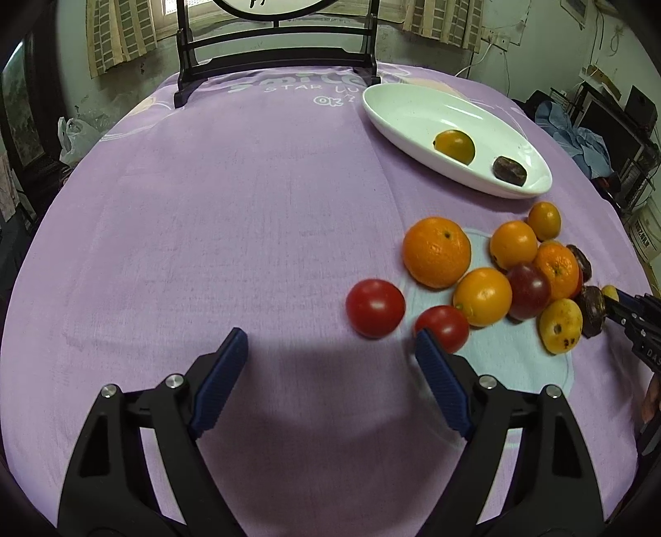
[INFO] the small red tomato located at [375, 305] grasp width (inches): 1
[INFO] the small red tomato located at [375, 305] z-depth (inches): 5
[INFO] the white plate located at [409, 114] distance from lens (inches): 11
